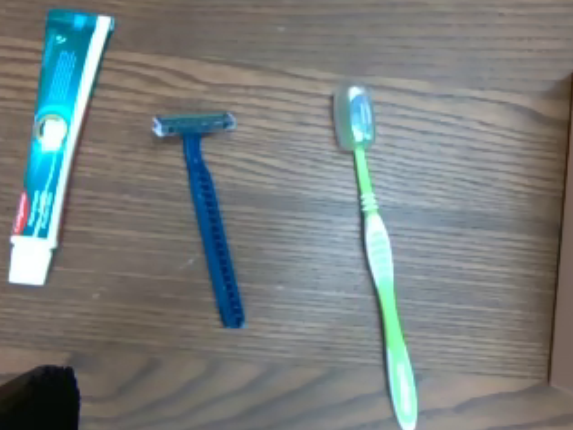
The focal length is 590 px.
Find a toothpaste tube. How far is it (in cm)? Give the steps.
Pixel: (77, 29)
Edges: (37, 284), (82, 12)
Size in the image = sqrt((82 - 37)**2 + (284 - 12)**2) = 276 px
Real size ~ 14.3 cm
Distance = focal length * real size / size in the image = 590 * 14.3 / 276 = 30.6 cm
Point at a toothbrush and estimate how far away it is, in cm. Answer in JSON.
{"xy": [350, 98], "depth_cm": 31.3}
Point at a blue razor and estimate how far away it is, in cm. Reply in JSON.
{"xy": [191, 127], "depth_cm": 30.4}
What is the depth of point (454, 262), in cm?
33.1
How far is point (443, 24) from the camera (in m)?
0.347
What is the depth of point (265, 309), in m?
0.314
